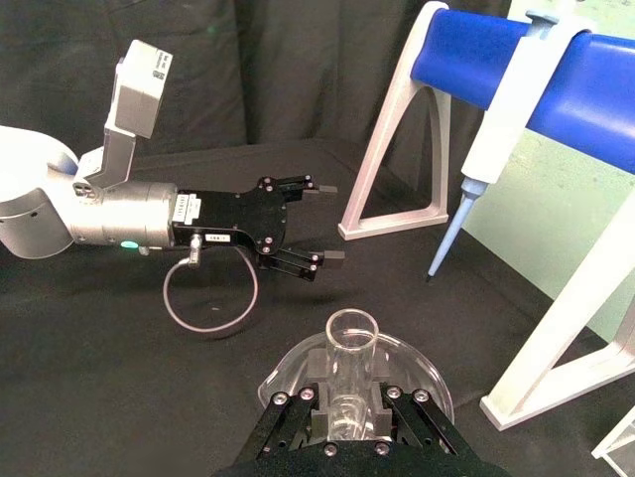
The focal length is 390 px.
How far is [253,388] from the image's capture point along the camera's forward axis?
332 millimetres

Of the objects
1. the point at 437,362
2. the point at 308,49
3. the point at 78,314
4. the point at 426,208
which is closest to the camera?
the point at 437,362

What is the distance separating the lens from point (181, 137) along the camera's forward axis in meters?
0.708

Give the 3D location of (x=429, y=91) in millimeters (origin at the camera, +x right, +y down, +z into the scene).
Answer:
(131, -171, 452)

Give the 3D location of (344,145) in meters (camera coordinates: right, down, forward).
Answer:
(0.057, -0.189, 0.789)

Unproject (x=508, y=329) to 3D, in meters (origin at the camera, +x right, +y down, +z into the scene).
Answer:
(0.197, 0.093, 0.399)

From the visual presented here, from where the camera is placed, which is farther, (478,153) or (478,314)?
(478,314)

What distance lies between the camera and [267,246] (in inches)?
12.93

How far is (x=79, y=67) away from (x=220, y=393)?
562mm

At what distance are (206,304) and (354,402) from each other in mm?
285

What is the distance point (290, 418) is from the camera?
5.44 inches

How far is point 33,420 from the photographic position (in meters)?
0.298

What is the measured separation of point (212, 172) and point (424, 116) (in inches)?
17.56

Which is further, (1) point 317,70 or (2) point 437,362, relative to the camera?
(1) point 317,70

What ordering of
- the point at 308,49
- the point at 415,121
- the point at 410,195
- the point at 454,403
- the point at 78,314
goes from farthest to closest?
1. the point at 415,121
2. the point at 308,49
3. the point at 410,195
4. the point at 78,314
5. the point at 454,403

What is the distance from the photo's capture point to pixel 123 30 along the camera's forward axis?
58.8 cm

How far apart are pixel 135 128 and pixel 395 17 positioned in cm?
61.2

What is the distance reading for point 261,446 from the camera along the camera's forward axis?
0.410ft

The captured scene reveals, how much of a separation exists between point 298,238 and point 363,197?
4.00 inches

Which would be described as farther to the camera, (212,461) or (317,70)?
(317,70)

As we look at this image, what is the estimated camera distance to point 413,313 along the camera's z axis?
1.361ft

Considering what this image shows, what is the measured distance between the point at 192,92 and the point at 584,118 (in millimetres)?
593

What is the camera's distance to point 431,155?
84.0 centimetres
